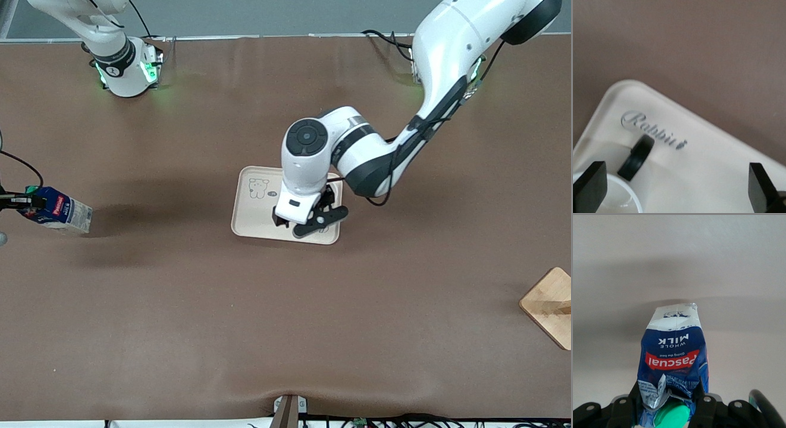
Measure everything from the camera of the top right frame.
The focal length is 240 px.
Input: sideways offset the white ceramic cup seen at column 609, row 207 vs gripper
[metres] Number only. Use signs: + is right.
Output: -0.096
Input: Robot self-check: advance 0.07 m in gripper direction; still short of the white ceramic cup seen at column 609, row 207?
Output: yep
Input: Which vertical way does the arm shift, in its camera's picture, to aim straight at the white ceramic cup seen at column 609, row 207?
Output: down
